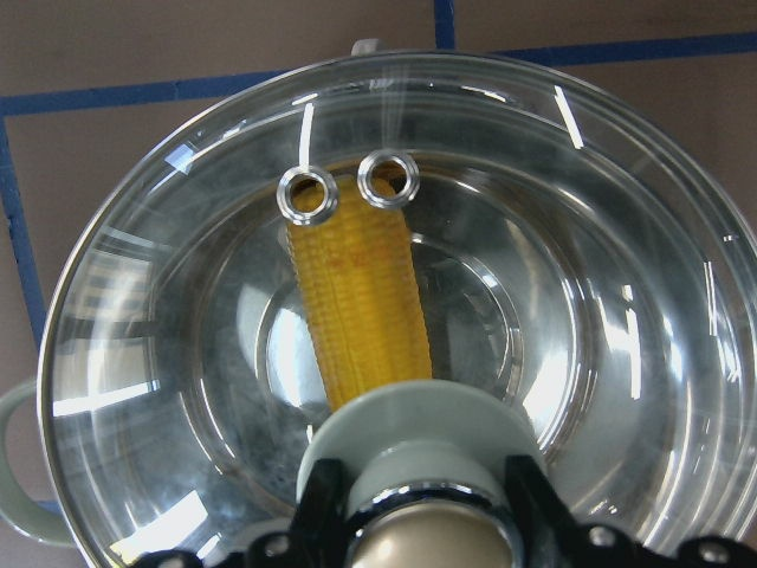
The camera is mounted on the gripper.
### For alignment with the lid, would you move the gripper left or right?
My answer: right.

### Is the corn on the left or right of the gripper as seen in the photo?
Looks like left.

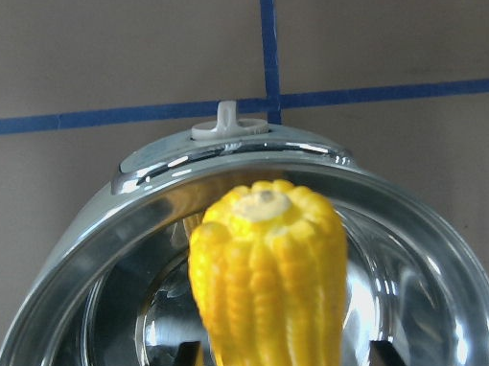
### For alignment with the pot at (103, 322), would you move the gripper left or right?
My answer: left.

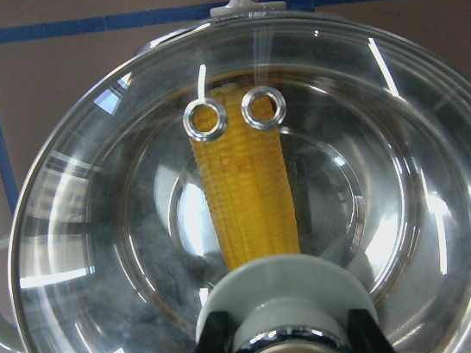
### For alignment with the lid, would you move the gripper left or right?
My answer: right.

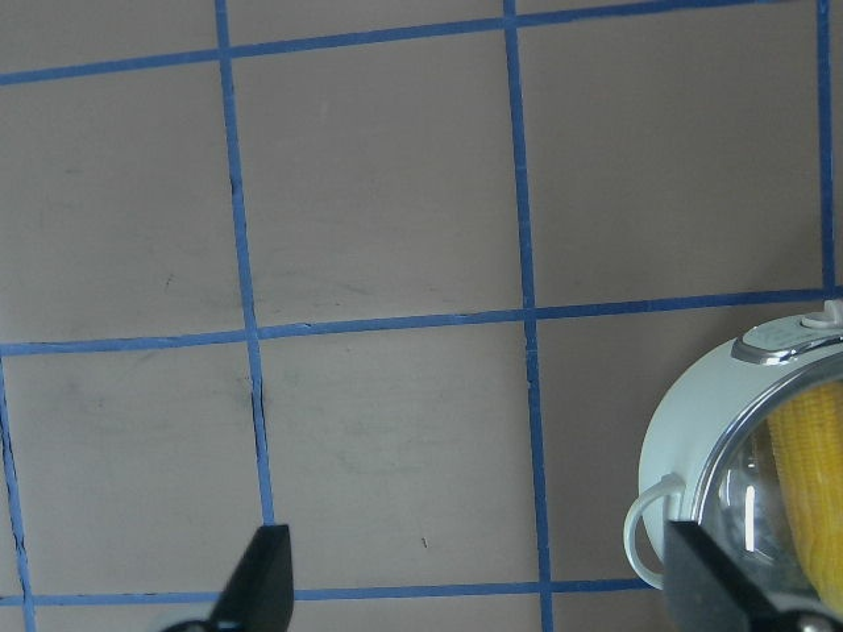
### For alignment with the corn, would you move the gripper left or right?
My answer: right.

